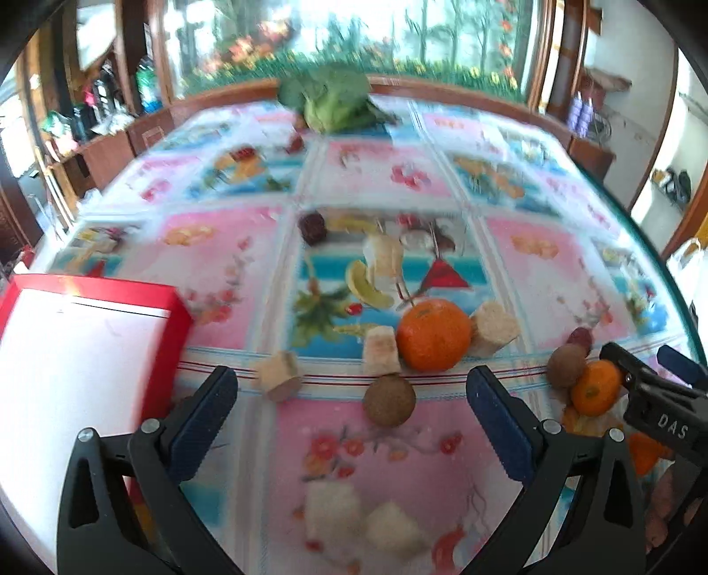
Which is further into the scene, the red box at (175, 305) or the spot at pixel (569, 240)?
Seen from the camera, of the red box at (175, 305) and the spot at pixel (569, 240) the further one is the spot at pixel (569, 240).
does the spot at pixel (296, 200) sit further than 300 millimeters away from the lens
no
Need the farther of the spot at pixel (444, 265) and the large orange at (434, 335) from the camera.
Between the spot at pixel (444, 265) and the large orange at (434, 335), the one lying at greater depth is the spot at pixel (444, 265).
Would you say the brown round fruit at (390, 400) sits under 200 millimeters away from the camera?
yes
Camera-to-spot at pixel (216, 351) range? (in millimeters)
The depth of the spot at pixel (216, 351) is 132 millimeters.
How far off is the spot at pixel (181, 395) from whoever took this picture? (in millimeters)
The spot at pixel (181, 395) sits 114 millimeters from the camera.
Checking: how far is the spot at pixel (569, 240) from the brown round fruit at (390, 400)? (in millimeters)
The vector from the spot at pixel (569, 240) to the brown round fruit at (390, 400) has a length of 249 millimeters.
